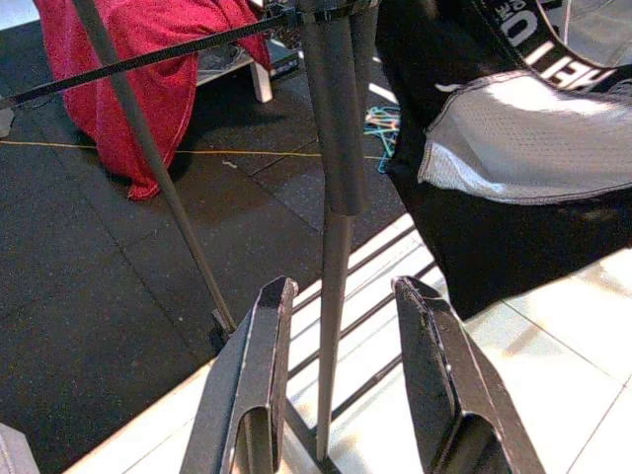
Between the spot at pixel <167, 363> and the spot at pixel <490, 408>, the nearer to the camera turns out to be the spot at pixel <490, 408>.
The spot at pixel <340, 207> is at a depth of 19.4 centimetres.
The spot at pixel <614, 317> has a depth from the camera of 95.7 centimetres.
Relative to the camera, the spot at pixel <167, 88> sits at a depth of 112.6 centimetres.
The 3D distance between the spot at pixel <490, 408> and the spot at pixel <167, 363> comes to 96.9 centimetres.
From where the picture was taken, the spot at pixel <414, 416> is about 8.5 centimetres away.
In camera coordinates, the spot at pixel <131, 397> has a depth of 87.1 centimetres.
The distance from the spot at pixel <167, 88> to the spot at pixel <414, 416> is 122.0 centimetres.
